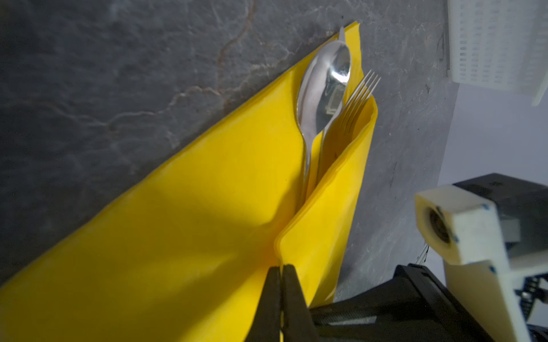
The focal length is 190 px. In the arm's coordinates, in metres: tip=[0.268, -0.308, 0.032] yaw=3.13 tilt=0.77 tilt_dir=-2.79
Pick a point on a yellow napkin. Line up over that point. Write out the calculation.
Yellow napkin: at (158, 273)
Spot straight below the gripper: (261, 267)
Error right in the image ≈ -0.045 m
Error up in the image ≈ 0.020 m (measured parallel to the ground, though from here the point appears below the landing spot)
Image right, in the arm's axes = (cos(yaw), sin(yaw)) = (cos(3.13), sin(3.13)) = (-1.000, 0.012)
Image up, in the arm's axes = (-sin(yaw), cos(yaw)) = (-0.012, -1.000)
Move = error right × image right + error up × image up = -0.045 × (-1.000, 0.012) + 0.020 × (-0.012, -1.000) = (0.045, -0.021) m
Goal = tip + move = (0.268, -0.308) + (0.045, -0.021) = (0.313, -0.329) m
Distance to move = √(0.045² + (-0.021)²) = 0.050 m
Lined up to begin with (within 0.02 m)? 0.050 ≥ 0.02, so no
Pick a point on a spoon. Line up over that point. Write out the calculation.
Spoon: at (326, 76)
Spot straight below the gripper: (261, 267)
Error right in the image ≈ 0.032 m
Error up in the image ≈ 0.091 m
Image right, in the arm's axes = (cos(yaw), sin(yaw)) = (cos(3.13), sin(3.13)) = (-1.000, 0.012)
Image up, in the arm's axes = (-sin(yaw), cos(yaw)) = (-0.012, -1.000)
Move = error right × image right + error up × image up = 0.032 × (-1.000, 0.012) + 0.091 × (-0.012, -1.000) = (-0.033, -0.091) m
Goal = tip + move = (0.268, -0.308) + (-0.033, -0.091) = (0.235, -0.399) m
Distance to move = √((-0.033)² + (-0.091)²) = 0.097 m
Lined up to begin with (within 0.02 m)? 0.097 ≥ 0.02, so no
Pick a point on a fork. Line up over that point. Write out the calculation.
Fork: at (360, 93)
Spot straight below the gripper: (261, 267)
Error right in the image ≈ 0.083 m
Error up in the image ≈ 0.089 m
Image right, in the arm's axes = (cos(yaw), sin(yaw)) = (cos(3.13), sin(3.13)) = (-1.000, 0.012)
Image up, in the arm's axes = (-sin(yaw), cos(yaw)) = (-0.012, -1.000)
Move = error right × image right + error up × image up = 0.083 × (-1.000, 0.012) + 0.089 × (-0.012, -1.000) = (-0.084, -0.088) m
Goal = tip + move = (0.268, -0.308) + (-0.084, -0.088) = (0.184, -0.396) m
Distance to move = √((-0.084)² + (-0.088)²) = 0.122 m
Lined up to begin with (within 0.02 m)? 0.122 ≥ 0.02, so no
